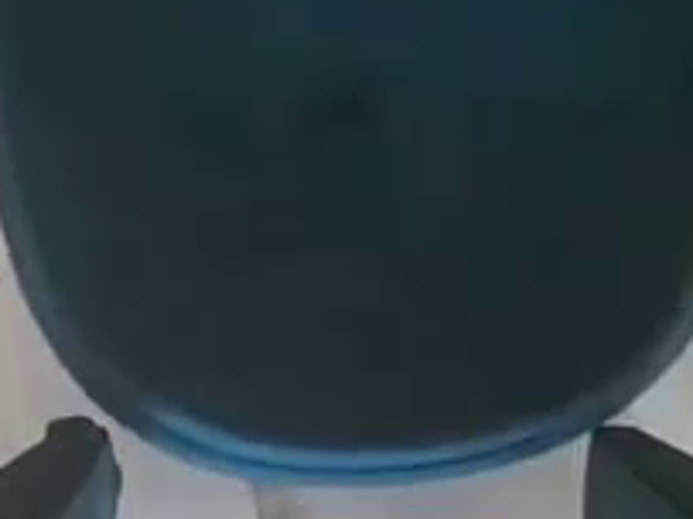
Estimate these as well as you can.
Can you tell how far pixel (657, 479) is from the camera? Use inches. -> Approx. 3.6 inches.
Estimate the camera's range to pixel (196, 199). Use inches. -> Approx. 4.4 inches.
How far does pixel (315, 22) lie from the point of view of this shot? Use inches. -> Approx. 4.6 inches.
